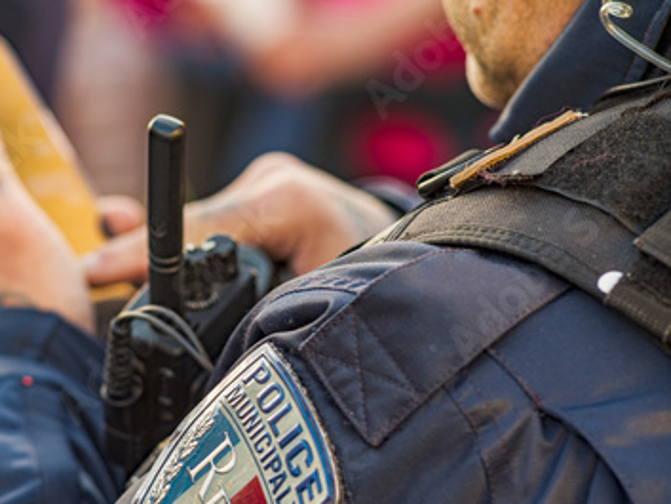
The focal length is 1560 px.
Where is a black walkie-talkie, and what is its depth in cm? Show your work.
Position in the image: (173, 312)
Edge pixels: (132, 468), (185, 126)
Span in pixels = √((185 - 132)² + (468 - 126)²) = 346 px
Physical span ≈ 13.7 cm
Depth = focal length × physical span / span in pixels = 1560 × 13.7 / 346 = 61.8 cm
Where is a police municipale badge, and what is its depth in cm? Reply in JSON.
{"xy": [229, 489], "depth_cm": 49.2}
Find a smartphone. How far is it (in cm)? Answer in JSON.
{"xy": [14, 126], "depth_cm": 77.7}
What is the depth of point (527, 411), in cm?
47.5
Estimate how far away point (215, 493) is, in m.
0.494
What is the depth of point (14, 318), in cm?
66.6
